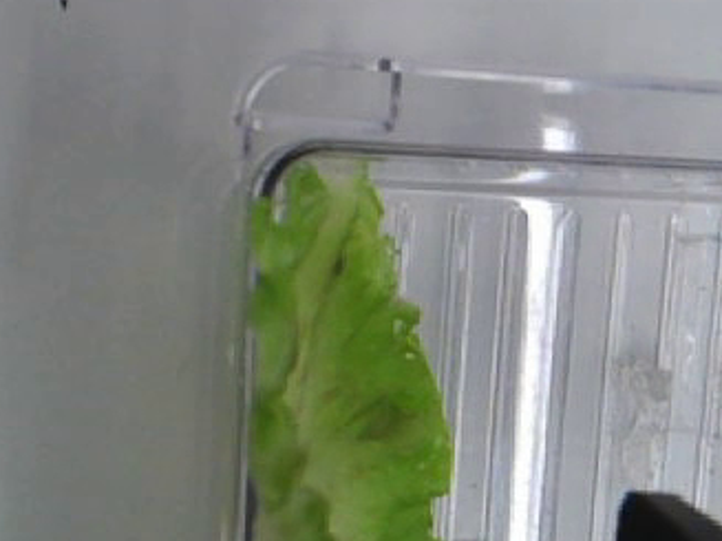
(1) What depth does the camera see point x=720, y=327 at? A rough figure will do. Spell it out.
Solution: Two hundred twenty-one millimetres.
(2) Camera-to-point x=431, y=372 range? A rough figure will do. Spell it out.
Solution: Two hundred one millimetres.
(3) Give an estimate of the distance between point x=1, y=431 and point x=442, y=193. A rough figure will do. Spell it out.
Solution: Eighty-eight millimetres.
